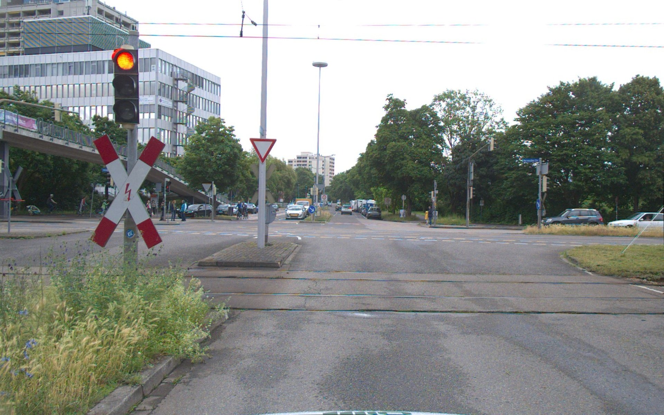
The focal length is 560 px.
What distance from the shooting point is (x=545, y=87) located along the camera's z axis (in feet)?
187

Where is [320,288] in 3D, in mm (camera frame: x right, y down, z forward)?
(-322, 1497, 10360)

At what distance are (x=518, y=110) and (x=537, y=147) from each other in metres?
7.26

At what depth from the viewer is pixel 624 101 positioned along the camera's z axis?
53429 millimetres

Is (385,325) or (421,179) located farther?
(421,179)

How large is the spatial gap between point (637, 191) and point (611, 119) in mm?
7381

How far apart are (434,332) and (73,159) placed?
154ft

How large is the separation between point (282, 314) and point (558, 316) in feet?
12.9

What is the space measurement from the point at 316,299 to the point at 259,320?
2.08 m

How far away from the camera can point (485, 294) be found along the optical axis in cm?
1004

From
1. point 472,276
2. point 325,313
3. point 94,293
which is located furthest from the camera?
point 472,276

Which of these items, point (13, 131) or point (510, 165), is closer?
point (13, 131)

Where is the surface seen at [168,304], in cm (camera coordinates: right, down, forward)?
(-173, 98, 572)

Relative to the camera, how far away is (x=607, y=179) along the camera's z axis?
50522 millimetres

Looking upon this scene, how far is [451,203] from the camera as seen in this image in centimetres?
7024

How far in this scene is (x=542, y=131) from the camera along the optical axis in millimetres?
52464

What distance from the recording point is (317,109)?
5284cm

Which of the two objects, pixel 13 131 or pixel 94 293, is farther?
pixel 13 131

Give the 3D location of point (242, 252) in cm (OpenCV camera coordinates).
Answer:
(-264, 130, 1562)

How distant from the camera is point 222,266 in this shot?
533 inches

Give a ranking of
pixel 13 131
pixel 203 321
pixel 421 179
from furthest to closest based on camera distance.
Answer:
pixel 421 179, pixel 13 131, pixel 203 321

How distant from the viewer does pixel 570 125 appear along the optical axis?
52.2 m

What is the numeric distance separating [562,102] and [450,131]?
15415mm
